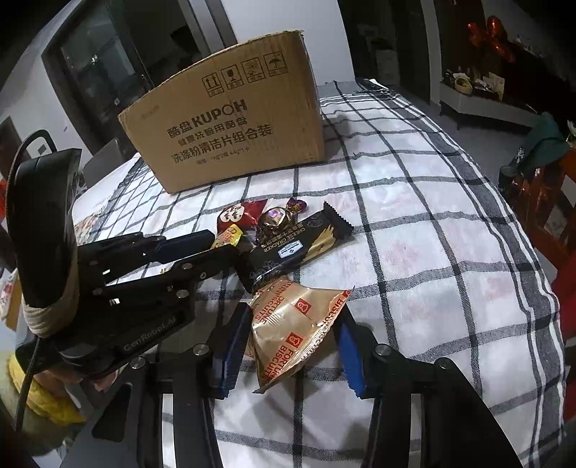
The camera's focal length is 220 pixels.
<question>If you crop this photo from the bottom edge upward, is the black packet at <301, 242> the last of the two to be cut away, compared with the yellow-orange packet at <295, 315>? Answer in JSON.</question>
<answer>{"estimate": "yes"}</answer>
<question>Which is nearer to bumping into the top border of the picture: the black packet at <301, 242> or the yellow-orange packet at <295, 315>? Answer in JSON.</question>
<answer>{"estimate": "the black packet"}</answer>
<question>Would a student be correct in claiming the camera is closer to the yellow-orange packet at <295, 315> than to the black packet at <301, 242>? Answer in JSON.</question>
<answer>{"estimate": "yes"}</answer>
<question>Assuming identical actual sizes, which would cover more pixels: the yellow-orange packet at <295, 315> or the black packet at <301, 242>? Answer in JSON.</question>
<answer>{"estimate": "the yellow-orange packet"}</answer>
